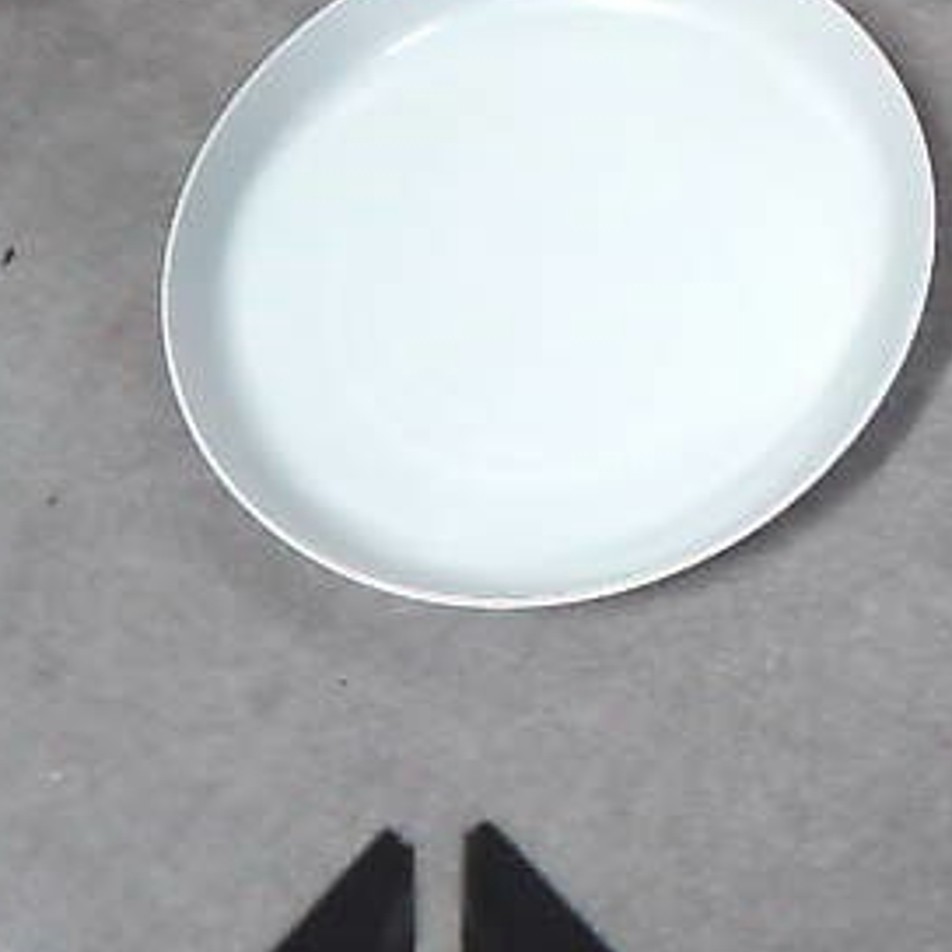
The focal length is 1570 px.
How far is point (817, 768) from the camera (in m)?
0.331
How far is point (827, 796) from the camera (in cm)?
32.8
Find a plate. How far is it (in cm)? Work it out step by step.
Location: (547, 278)
Endpoints: (166, 264), (929, 264)
Span in the image = 929 - 166 = 763 px
True span ~ 18.5 cm
Distance = focal length * true span / span in the image = 1570 * 18.5 / 763 = 38.1 cm
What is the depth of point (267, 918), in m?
0.348
